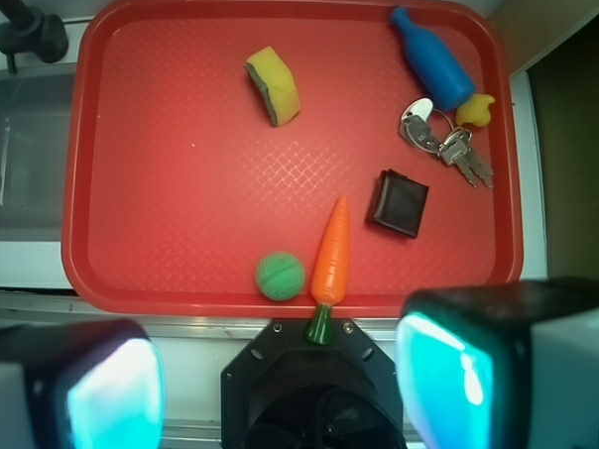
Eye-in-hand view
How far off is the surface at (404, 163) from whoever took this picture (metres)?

Close to 0.30 metres.

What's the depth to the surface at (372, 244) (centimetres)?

Around 29 centimetres.

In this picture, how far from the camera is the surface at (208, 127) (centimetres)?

Its depth is about 29 centimetres.

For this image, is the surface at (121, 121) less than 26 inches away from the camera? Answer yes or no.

yes

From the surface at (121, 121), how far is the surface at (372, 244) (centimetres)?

Approximately 26 centimetres.

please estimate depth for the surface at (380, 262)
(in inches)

Looks like 12 inches.

